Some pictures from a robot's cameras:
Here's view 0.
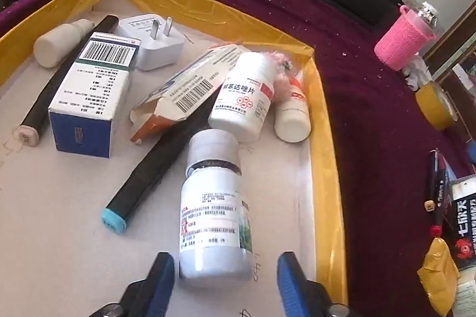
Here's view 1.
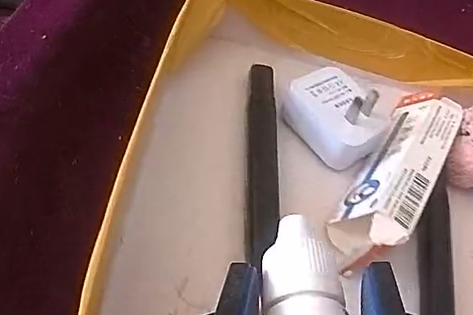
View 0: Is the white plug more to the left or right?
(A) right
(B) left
B
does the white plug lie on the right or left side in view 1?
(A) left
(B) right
B
